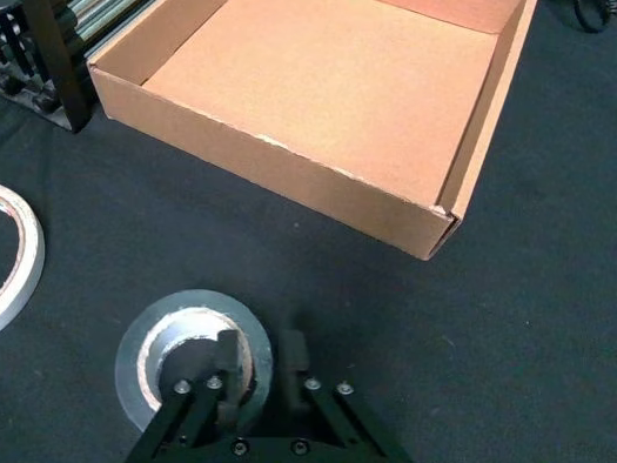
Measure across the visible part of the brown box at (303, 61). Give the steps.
Physical size ≈ 20.2 cm
Edges: (149, 7), (494, 128)
Apparent size = √((494 - 149)² + (128 - 7)²) = 366 px
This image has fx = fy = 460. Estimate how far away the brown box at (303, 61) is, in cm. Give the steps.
Distance = focal length · physical size / apparent size = 460 · 20.2 / 366 = 25.4 cm
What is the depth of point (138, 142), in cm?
26.9
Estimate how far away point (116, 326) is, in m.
0.207
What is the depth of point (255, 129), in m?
0.272
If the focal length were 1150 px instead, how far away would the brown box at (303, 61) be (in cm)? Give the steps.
Distance = focal length · physical size / apparent size = 1150 · 20.2 / 366 = 63.5 cm
